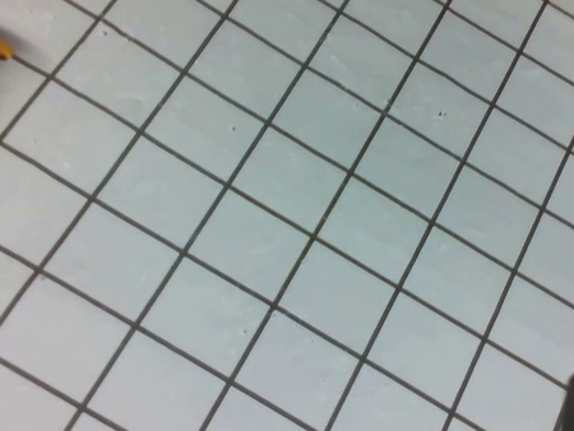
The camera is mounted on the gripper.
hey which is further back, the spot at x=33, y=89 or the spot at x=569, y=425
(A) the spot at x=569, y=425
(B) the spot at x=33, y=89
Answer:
B
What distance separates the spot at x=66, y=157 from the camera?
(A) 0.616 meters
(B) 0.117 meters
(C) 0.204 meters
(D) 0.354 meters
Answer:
D
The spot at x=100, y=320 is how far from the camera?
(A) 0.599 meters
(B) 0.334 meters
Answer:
B
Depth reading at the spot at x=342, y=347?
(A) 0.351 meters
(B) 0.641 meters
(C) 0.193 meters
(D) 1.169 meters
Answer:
A
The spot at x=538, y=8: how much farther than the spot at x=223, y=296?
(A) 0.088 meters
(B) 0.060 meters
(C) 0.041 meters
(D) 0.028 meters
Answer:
A
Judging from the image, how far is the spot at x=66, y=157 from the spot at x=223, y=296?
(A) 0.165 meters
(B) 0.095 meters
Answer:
B
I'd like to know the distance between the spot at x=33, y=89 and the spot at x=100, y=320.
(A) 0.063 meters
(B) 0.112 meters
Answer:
B
